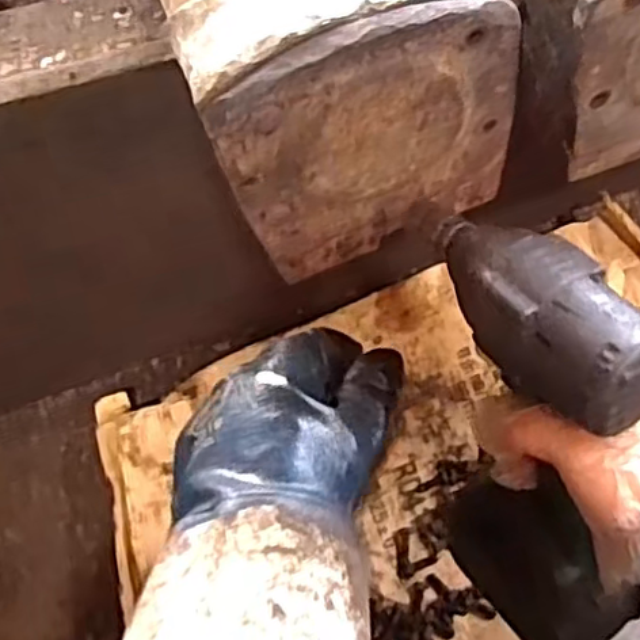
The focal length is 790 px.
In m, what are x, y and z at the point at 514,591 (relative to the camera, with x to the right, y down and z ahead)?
(0.117, 0.154, 0.485)

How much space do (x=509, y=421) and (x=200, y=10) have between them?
248 mm

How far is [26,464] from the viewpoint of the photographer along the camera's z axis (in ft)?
2.976

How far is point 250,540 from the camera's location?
35.8cm

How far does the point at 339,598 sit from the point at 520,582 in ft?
0.566

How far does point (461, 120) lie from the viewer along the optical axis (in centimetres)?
40.0

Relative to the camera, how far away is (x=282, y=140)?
1.218ft

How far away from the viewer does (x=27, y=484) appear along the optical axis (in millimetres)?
899

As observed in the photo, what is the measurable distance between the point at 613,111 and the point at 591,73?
0.045 metres

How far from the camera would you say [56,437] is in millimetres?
918

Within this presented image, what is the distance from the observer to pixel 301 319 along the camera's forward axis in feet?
3.057

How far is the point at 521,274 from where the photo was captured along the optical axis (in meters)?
0.365

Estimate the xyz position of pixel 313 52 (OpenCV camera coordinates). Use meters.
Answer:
(-0.003, -0.117, 0.334)

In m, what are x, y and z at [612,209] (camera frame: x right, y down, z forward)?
(0.303, -0.113, 0.776)

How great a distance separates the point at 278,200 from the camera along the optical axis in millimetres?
410

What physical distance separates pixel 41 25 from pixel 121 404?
0.412 meters

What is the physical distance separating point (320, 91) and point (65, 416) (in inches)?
25.92
